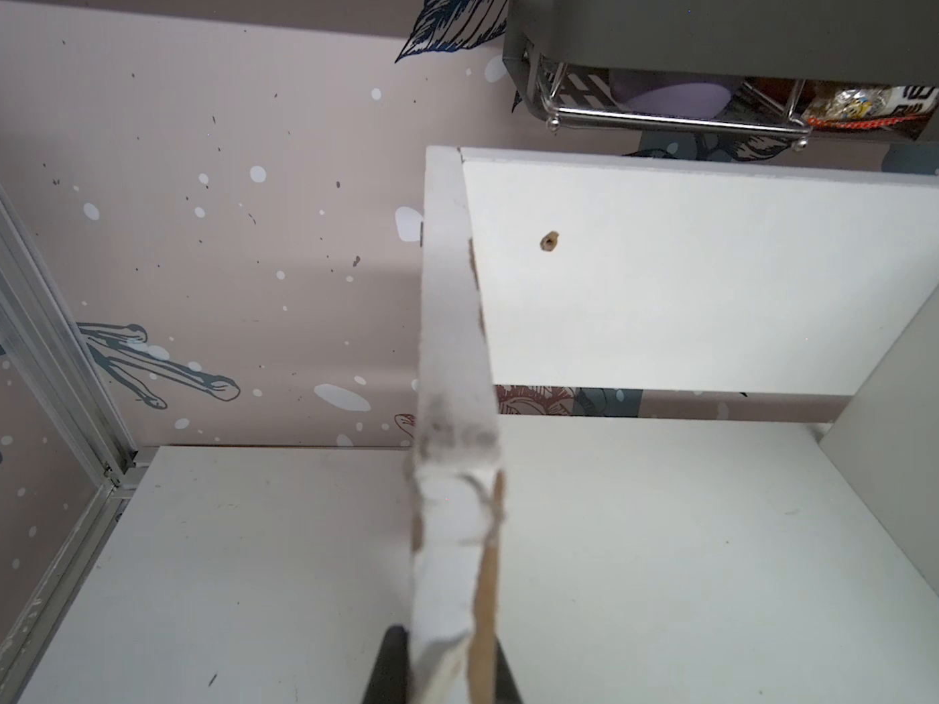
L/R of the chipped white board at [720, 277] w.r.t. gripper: Right
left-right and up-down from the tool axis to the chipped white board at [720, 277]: Right by 3.7 in and up by 2.0 in
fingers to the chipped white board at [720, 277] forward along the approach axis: 3.6 in
